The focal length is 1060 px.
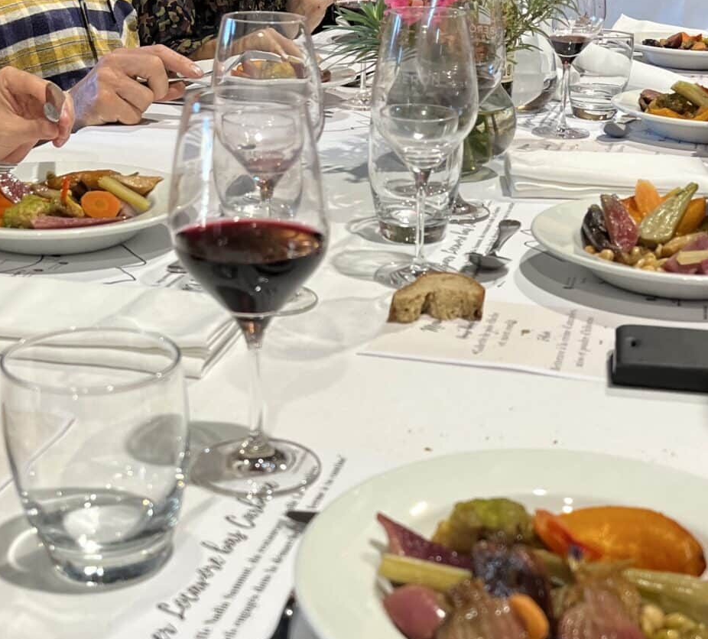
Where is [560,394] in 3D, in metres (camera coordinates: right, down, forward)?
(0.17, 0.06, 0.88)

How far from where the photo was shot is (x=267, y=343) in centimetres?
97

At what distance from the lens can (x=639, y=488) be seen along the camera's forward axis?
67cm

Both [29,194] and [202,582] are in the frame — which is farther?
[29,194]

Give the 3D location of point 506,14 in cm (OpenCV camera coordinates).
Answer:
(23, -45, 154)

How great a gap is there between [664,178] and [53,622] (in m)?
1.01

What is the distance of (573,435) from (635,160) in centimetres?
74

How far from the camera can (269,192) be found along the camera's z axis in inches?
29.4

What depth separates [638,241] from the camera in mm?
1131

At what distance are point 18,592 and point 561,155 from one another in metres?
1.07

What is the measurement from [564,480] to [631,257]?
1.56 ft

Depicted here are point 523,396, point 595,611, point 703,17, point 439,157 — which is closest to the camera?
point 595,611

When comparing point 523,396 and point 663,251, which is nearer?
point 523,396

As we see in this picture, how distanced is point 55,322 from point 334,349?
0.81ft

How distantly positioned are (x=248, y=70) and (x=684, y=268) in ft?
1.87

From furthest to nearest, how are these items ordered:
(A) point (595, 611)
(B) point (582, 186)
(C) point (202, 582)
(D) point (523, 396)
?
(B) point (582, 186)
(D) point (523, 396)
(C) point (202, 582)
(A) point (595, 611)

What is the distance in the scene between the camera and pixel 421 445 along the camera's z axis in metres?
0.80

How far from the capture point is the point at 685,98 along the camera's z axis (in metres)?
1.77

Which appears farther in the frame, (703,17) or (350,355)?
(703,17)

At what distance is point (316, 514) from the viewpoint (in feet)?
2.18

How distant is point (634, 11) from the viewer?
3.68 m

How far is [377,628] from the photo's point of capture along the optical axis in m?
0.54

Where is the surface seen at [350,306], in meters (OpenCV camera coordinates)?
(0.00, -0.01, 1.05)
